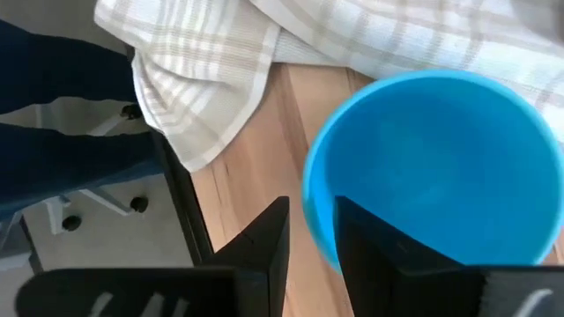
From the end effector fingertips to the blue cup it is 9 centimeters.
